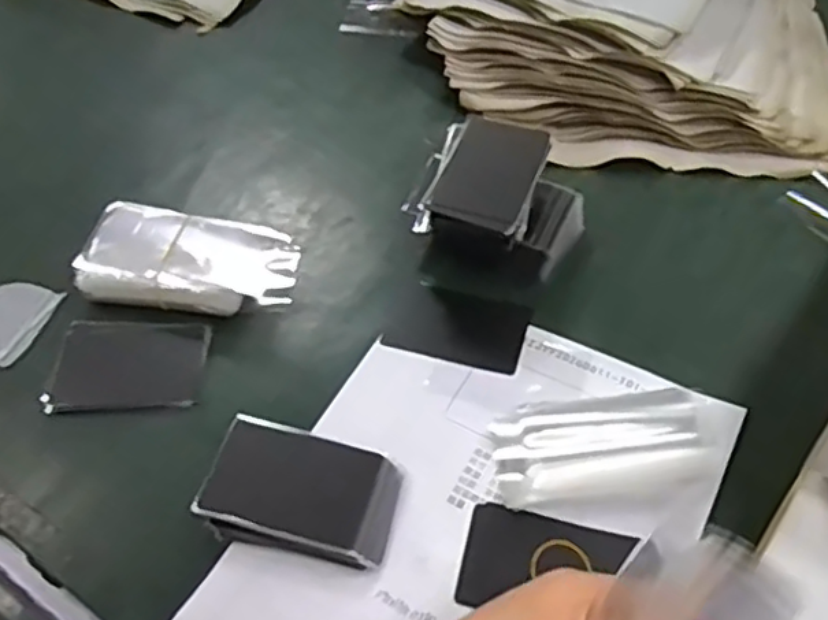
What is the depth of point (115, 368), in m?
0.482
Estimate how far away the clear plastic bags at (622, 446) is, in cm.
44.6
